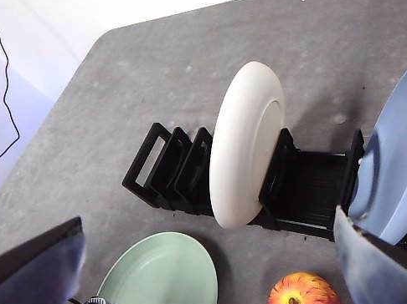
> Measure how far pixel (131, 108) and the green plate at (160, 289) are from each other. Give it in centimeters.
roughly 43.2 cm
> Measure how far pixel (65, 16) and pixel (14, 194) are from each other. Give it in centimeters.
roughly 56.0 cm
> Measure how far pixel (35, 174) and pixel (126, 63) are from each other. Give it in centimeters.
roughly 34.5 cm
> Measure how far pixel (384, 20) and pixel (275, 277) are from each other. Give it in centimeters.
roughly 43.4 cm
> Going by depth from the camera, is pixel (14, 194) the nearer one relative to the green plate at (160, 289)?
no
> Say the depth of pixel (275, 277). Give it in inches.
18.0 in or so.
